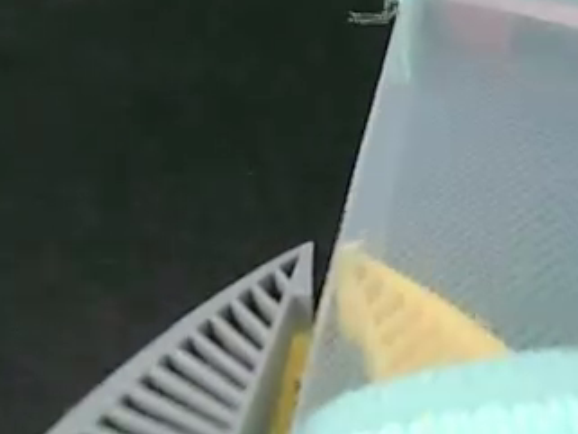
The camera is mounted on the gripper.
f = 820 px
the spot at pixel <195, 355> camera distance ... 9.5 cm
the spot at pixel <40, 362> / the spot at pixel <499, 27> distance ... 19.5 cm
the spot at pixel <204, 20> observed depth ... 25.6 cm
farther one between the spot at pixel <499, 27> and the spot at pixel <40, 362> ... the spot at pixel <40, 362>
